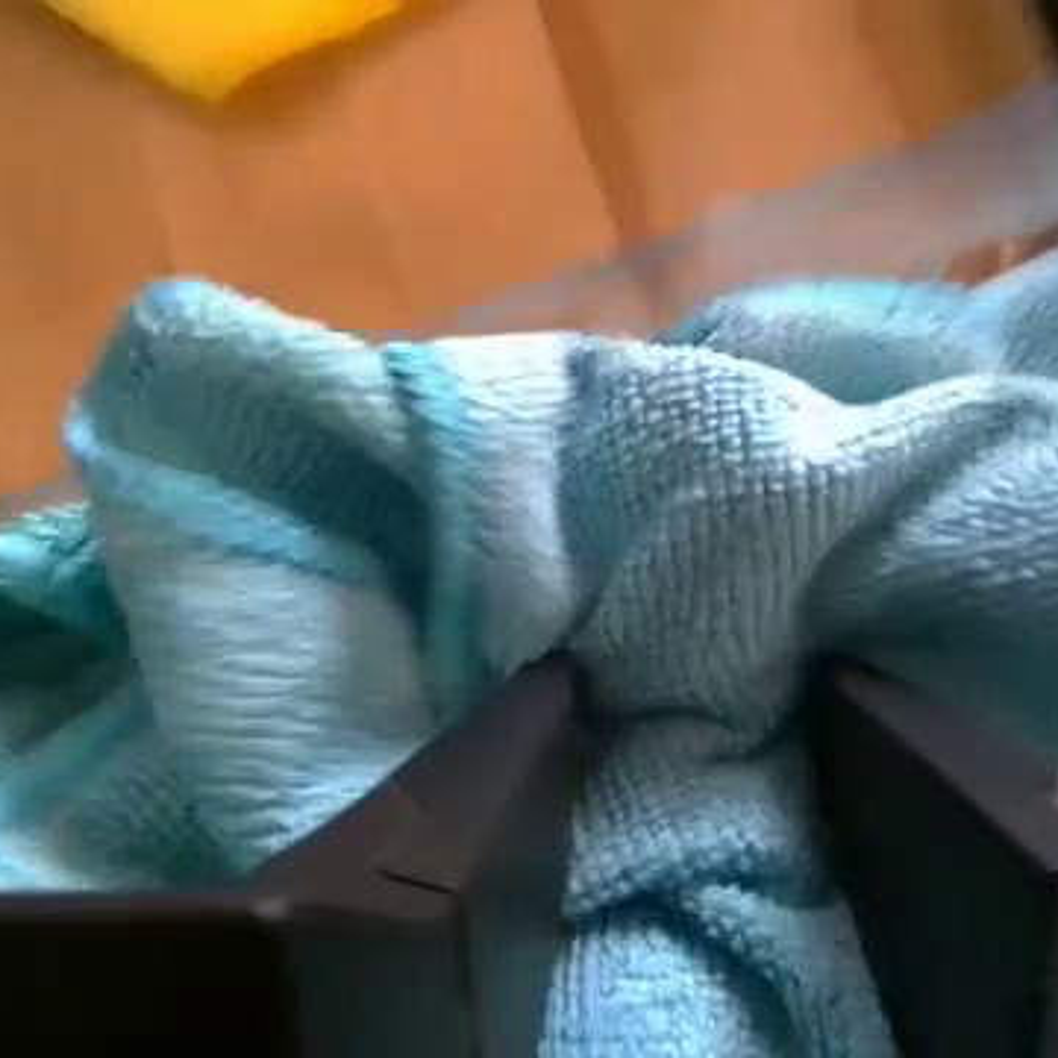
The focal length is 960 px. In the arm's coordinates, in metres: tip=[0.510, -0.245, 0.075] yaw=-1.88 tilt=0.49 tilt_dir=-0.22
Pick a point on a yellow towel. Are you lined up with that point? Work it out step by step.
Yellow towel: at (177, 48)
Where the gripper would land: (709, 694)
Error right in the picture ≈ -0.100 m
Error up in the picture ≈ 0.122 m
Picture right, in the arm's axes = (cos(yaw), sin(yaw)) = (cos(-1.88), sin(-1.88)) = (-0.304, -0.953)
Picture up, in the arm's axes = (-sin(yaw), cos(yaw)) = (0.953, -0.304)
Move = error right × picture right + error up × picture up = -0.100 × (-0.304, -0.953) + 0.122 × (0.953, -0.304) = (0.147, 0.058) m
Target = tip + move = (0.510, -0.245) + (0.147, 0.058) = (0.657, -0.187) m
Distance to move = √(0.147² + 0.058²) = 0.158 m
Lined up (within 0.02 m)? 0.158 ≥ 0.02, so no
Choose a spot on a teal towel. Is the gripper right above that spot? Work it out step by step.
Teal towel: at (936, 480)
Where the gripper would land: (709, 694)
Error right in the picture ≈ 0.021 m
Error up in the picture ≈ 0.021 m
Picture right, in the arm's axes = (cos(yaw), sin(yaw)) = (cos(-1.88), sin(-1.88)) = (-0.304, -0.953)
Picture up, in the arm's axes = (-sin(yaw), cos(yaw)) = (0.953, -0.304)
Move = error right × picture right + error up × picture up = 0.021 × (-0.304, -0.953) + 0.021 × (0.953, -0.304) = (0.014, -0.026) m
Target = tip + move = (0.510, -0.245) + (0.014, -0.026) = (0.524, -0.271) m
Distance to move = √(0.014² + (-0.026)²) = 0.030 m
Lined up (within 0.02 m)? 0.030 ≥ 0.02, so no
